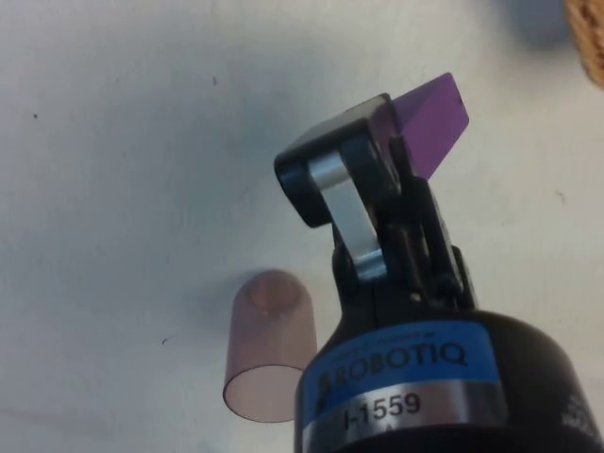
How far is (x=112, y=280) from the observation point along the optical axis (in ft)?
1.48

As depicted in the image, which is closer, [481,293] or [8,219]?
[8,219]

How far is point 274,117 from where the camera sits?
365 mm

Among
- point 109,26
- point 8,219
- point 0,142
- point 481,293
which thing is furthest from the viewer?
point 481,293

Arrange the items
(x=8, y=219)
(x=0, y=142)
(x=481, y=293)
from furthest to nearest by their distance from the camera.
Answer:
1. (x=481, y=293)
2. (x=8, y=219)
3. (x=0, y=142)

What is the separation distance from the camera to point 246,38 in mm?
332

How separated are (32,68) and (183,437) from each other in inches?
15.86

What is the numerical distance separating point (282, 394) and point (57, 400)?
0.27 m

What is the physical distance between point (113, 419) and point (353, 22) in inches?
17.55

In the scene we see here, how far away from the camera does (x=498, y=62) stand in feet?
1.14

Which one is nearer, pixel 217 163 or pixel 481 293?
pixel 217 163

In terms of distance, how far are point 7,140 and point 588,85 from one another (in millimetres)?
367

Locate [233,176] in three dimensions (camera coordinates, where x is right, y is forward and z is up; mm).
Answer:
(-48, 392, 41)

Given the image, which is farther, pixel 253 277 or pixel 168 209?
pixel 253 277

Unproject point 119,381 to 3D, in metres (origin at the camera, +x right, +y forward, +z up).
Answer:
(-0.170, 0.534, -0.134)

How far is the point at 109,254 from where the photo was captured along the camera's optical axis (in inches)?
17.06

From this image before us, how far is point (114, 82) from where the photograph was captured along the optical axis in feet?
1.14

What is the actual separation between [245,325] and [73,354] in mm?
191

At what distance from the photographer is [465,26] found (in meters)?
0.33

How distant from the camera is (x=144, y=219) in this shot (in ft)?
1.36

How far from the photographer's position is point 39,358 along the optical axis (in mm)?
508

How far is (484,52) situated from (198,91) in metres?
0.17

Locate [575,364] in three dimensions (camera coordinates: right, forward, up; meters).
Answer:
(0.255, 0.545, -0.121)
